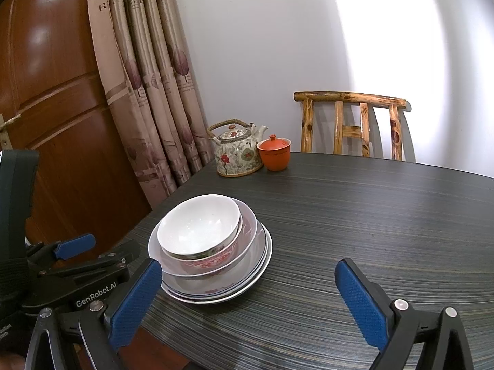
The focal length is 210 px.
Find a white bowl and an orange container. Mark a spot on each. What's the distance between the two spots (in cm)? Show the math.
White bowl: pixel (202, 224), depth ≈ 27.8 cm
Orange container: pixel (274, 150), depth ≈ 49.2 cm
Difference across the image ≈ 19.7 cm
Depth difference = 49.2 - 27.8 = 21.4 cm
Distance = √(difference across the image² + depth difference²) = √(19.7² + 21.4²) = 29.1 cm
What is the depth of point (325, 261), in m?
0.29
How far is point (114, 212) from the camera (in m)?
0.86
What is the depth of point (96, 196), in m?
0.77
